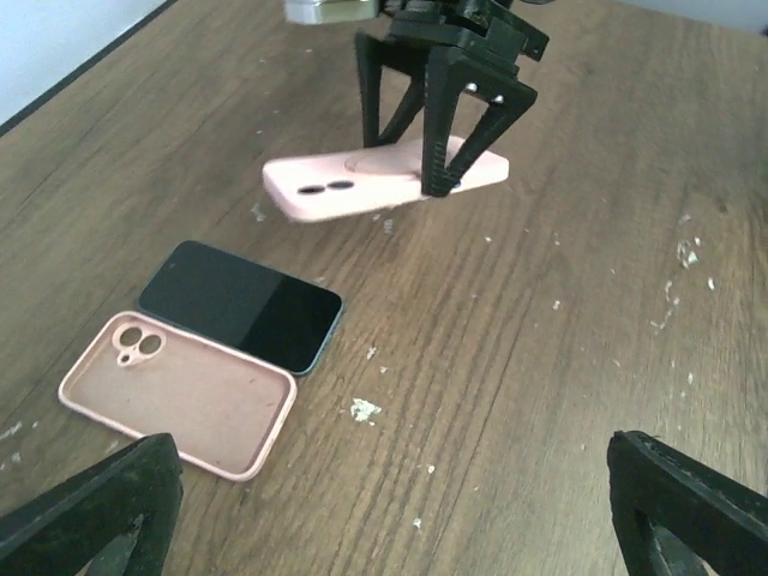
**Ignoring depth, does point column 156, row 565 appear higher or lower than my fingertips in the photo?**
lower

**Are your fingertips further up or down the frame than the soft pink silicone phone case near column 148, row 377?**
down

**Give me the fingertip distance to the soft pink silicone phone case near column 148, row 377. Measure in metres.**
0.289 m

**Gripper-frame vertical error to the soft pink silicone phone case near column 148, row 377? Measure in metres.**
0.121 m down

